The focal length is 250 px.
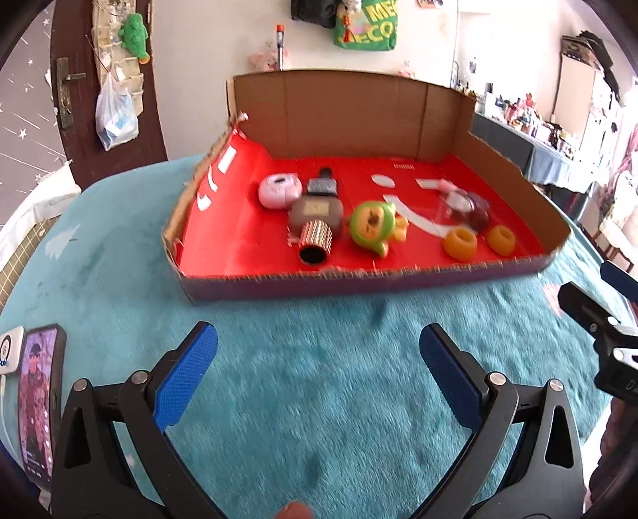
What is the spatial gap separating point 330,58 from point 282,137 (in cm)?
109.7

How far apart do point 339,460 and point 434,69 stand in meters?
1.718

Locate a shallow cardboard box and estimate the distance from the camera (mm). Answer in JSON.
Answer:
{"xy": [399, 276], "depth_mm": 149}

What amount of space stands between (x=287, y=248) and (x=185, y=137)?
139.8 centimetres

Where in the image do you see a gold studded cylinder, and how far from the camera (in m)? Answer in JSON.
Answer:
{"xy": [316, 242], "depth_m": 0.184}

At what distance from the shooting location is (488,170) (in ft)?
0.901

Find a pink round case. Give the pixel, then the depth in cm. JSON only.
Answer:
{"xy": [278, 193], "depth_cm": 23.8}

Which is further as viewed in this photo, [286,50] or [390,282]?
[286,50]

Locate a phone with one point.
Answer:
(40,399)

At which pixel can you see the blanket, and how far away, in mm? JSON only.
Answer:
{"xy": [299, 379], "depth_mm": 135}

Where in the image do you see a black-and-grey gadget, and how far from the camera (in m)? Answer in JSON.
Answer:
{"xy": [321, 186], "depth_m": 0.252}

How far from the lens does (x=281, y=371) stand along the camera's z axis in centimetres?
13.9

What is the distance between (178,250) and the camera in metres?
0.141

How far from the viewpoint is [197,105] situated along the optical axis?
1.063 m

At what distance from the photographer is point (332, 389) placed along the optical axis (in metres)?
0.131

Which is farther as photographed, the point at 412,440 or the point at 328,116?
the point at 328,116

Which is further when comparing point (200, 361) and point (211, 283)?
point (211, 283)

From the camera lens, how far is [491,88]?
42.92 inches

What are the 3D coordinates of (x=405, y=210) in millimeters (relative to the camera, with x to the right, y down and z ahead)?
(99, -49, 259)

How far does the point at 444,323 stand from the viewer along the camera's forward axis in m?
0.164

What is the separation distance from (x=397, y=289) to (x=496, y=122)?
149.1 centimetres

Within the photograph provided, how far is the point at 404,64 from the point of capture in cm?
103.4

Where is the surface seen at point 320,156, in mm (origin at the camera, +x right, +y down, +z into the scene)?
(6, -151, 359)
